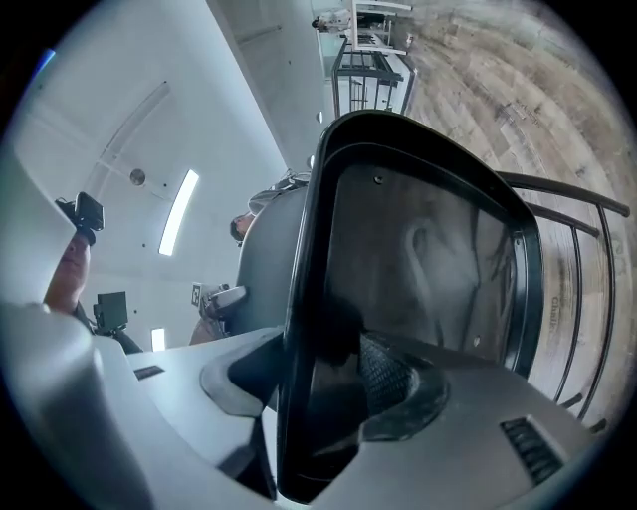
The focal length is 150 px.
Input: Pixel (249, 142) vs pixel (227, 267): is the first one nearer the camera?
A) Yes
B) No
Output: A) Yes
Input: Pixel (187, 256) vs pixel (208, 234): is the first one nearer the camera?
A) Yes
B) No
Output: A) Yes
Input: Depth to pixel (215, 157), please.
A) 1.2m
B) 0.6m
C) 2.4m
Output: C) 2.4m
